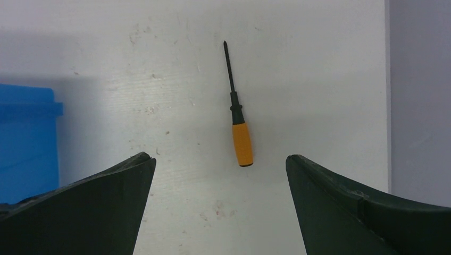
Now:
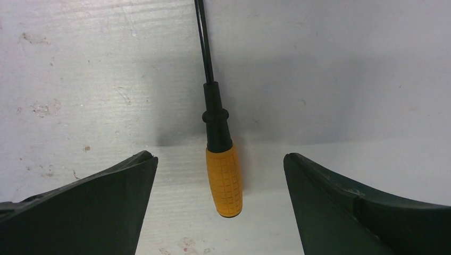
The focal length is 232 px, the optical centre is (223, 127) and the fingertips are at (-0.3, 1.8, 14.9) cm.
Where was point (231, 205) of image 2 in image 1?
[245, 156]
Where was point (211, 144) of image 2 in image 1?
[234, 120]
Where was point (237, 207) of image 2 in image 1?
[250, 159]
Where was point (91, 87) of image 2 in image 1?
[176, 97]
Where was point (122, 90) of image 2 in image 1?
[191, 98]
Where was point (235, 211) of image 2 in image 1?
[249, 160]
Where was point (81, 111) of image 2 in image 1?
[169, 111]
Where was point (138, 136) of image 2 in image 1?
[196, 124]
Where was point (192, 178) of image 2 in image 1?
[224, 150]
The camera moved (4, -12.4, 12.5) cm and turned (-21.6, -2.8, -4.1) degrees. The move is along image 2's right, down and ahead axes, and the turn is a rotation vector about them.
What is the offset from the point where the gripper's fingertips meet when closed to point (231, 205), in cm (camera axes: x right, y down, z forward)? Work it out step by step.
Same point in image 1: (245, 156)
Lens distortion: small
With the camera's turn undone = (245, 156) rotated by (21.6, 2.8, 4.1) degrees = (258, 69)
Disparity in y = 69 - 205 = -136 px
Pixels from centre = 69 - 127 = -58 px
Depth = (focal length × move down - pixels from centre × move ahead) / disparity = (232 × (-12.4) - (-58) × 12.5) / (-136) = (-2876.8 - (-725)) / (-136) = -2151.8 / (-136) = 15.8 cm
Right of the camera = (x - centre x) × depth / focal length = (231 - 223) × 15.8 / 232 = 0.5 cm
Down from the camera = (y - centre y) × depth / focal length = (205 - 127) × 15.8 / 232 = 5.3 cm
Offset = (right, down, depth) - fingertips = (0.5, 5.3, 15.8) - (-0.3, 1.8, 14.9) = (0.8, 3.5, 0.9) cm
Between the fingers? no
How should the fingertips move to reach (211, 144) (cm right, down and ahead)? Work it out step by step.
Same point in image 1: (234, 120)
Lens distortion: small
With the camera's turn undone = (234, 120) rotated by (21.6, 2.8, 4.1) degrees = (251, 28)
Disparity in y = 28 - 144 = -116 px
Pixels from centre = 28 - 127 = -99 px
Depth = (focal length × move down - pixels from centre × move ahead) / disparity = (232 × (-12.4) - (-99) × 12.5) / (-116) = (-2876.8 - (-1237.5)) / (-116) = -1639.3 / (-116) = 14.1 cm
Right of the camera = (x - centre x) × depth / focal length = (211 - 223) × 14.1 / 232 = -0.7 cm
Down from the camera = (y - centre y) × depth / focal length = (144 - 127) × 14.1 / 232 = 1.0 cm
Offset = (right, down, depth) - fingertips = (-0.7, 1.0, 14.1) - (-0.3, 1.8, 14.9) = (-0.4, -0.8, -0.8) cm
Between the fingers? maybe
